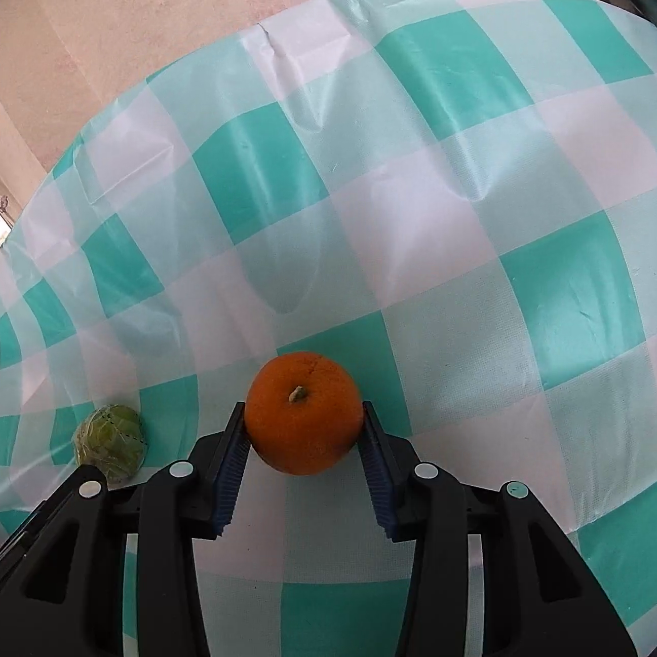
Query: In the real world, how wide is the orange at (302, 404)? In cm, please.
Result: About 4.1 centimeters.
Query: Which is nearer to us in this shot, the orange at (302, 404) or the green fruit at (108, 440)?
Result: The orange.
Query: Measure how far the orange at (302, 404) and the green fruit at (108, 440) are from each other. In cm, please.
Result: About 13.5 centimeters.
